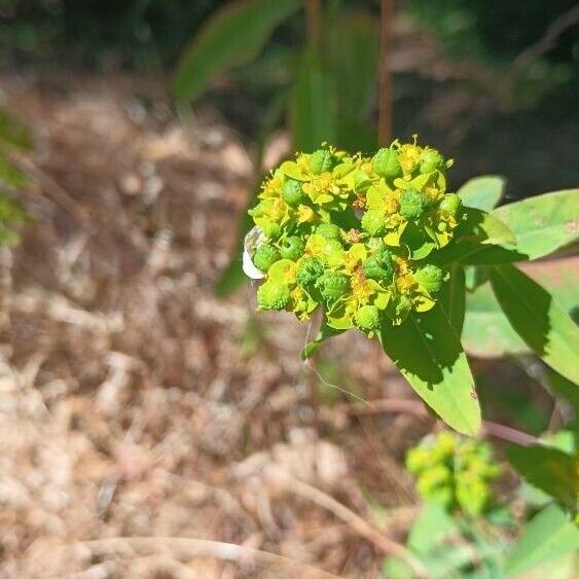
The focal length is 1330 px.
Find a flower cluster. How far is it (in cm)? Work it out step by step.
Location: (353, 233)
Opposite edges: (246, 270), (458, 196)
Span in pixels = √((458 − 246)² + (270 − 196)²) = 225 px
True span ≈ 4.4 cm
Distance from the camera = focal length × true span / span in pixels = 1330 × 4.4 / 225 = 26.0 cm
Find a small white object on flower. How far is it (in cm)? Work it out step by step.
Location: (250, 250)
Opposite edges: (251, 279), (255, 226)
Span in pixels = √((255 − 251)² + (279 − 226)²) = 53 px
True span ≈ 1.1 cm
Distance from the camera = focal length × true span / span in pixels = 1330 × 1.1 / 53 = 27.6 cm
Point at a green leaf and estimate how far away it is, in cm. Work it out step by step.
Location: (435, 366)
Opposite edges: (406, 320), (475, 433)
Span in pixels = √((475 − 406)² + (433 − 320)²) = 132 px
True span ≈ 2.6 cm
Distance from the camera = focal length × true span / span in pixels = 1330 × 2.6 / 132 = 26.2 cm
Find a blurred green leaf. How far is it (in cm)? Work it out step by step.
Location: (353, 76)
Opposite edges: (350, 12), (357, 149)
Span in pixels = √((357 − 350)² + (149 − 12)²) = 137 px
True span ≈ 5.1 cm
Distance from the camera = focal length × true span / span in pixels = 1330 × 5.1 / 137 = 49.5 cm
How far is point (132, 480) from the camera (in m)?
0.472
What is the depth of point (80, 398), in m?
0.492
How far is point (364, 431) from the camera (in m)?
0.494
